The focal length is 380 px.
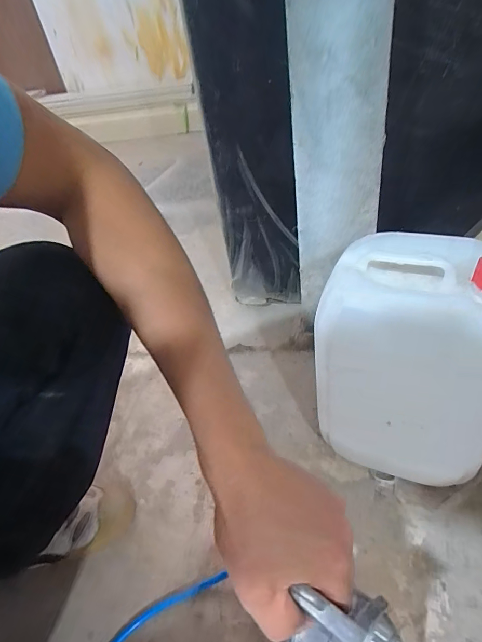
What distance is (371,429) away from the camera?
468 mm

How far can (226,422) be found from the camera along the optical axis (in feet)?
0.835

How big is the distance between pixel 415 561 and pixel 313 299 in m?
0.443

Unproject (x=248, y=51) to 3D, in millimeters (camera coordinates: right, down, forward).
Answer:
(14, -413, 599)

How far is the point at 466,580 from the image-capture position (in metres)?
0.409

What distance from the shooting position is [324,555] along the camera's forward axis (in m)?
0.228

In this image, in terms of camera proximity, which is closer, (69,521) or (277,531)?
(277,531)

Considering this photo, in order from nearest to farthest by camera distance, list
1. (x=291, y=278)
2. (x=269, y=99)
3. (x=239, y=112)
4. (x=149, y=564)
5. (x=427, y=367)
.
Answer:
(x=427, y=367), (x=149, y=564), (x=269, y=99), (x=239, y=112), (x=291, y=278)

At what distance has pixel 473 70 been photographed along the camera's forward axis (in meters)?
0.597

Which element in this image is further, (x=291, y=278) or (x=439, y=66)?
(x=291, y=278)

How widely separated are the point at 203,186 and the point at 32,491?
1469mm

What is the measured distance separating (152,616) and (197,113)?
2458 mm

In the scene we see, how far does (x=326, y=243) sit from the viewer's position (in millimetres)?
631

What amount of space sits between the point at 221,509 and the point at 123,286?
170mm

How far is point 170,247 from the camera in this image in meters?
0.300

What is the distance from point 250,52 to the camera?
0.598 metres

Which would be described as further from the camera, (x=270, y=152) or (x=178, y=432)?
(x=270, y=152)

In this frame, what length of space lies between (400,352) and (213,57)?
620 mm

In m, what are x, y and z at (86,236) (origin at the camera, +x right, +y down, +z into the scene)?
(-0.114, -0.062, 0.293)

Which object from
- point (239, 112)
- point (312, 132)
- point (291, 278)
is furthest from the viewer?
point (291, 278)

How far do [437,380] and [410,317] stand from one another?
79 millimetres

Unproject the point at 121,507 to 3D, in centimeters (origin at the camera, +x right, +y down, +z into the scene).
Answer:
(-16.6, 26.2, 52.8)

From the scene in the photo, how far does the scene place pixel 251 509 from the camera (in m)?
0.237
